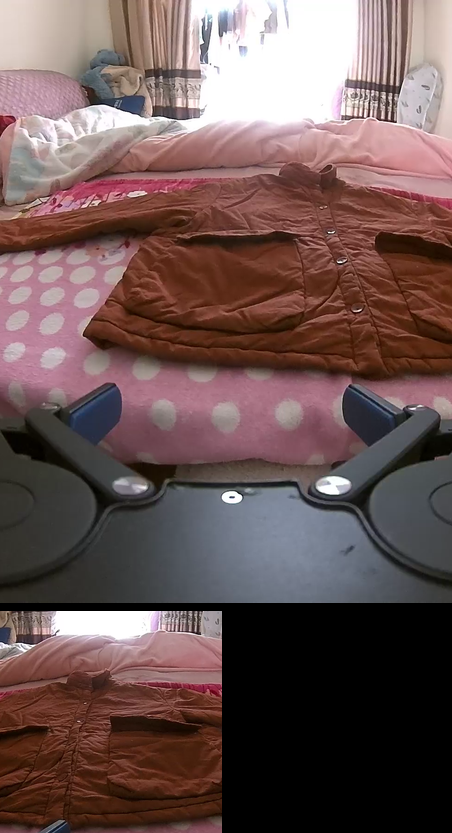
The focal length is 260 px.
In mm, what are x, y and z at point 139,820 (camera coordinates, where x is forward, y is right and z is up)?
(304, 34, -120)

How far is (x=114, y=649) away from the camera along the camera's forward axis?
1183 millimetres

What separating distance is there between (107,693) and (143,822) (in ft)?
1.529

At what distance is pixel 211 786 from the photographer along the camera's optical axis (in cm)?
33.8

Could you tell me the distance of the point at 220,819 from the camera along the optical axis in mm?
302

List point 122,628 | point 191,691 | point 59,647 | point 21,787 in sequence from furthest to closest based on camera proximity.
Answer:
point 122,628, point 59,647, point 191,691, point 21,787

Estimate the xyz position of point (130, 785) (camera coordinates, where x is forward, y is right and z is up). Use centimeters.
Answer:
(34.5, 2.6, -8.5)

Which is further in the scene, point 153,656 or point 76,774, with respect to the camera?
point 153,656

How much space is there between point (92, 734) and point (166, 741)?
0.462 feet

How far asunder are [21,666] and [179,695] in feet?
2.358

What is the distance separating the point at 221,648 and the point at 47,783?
1052 millimetres

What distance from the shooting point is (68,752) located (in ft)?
1.440

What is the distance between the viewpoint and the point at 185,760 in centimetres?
41.5

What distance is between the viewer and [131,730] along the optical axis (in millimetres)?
509

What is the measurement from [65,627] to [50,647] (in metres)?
2.144

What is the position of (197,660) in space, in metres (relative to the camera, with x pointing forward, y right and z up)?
(1.133, 0.381, 0.289)

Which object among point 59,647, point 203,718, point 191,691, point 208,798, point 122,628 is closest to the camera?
point 208,798

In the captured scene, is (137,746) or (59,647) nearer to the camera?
(137,746)

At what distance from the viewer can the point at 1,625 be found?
8.044 ft

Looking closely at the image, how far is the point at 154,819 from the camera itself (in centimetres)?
30.4

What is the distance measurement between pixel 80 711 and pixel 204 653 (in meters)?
0.773

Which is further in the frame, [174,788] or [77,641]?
[77,641]

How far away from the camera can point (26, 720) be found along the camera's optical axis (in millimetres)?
590
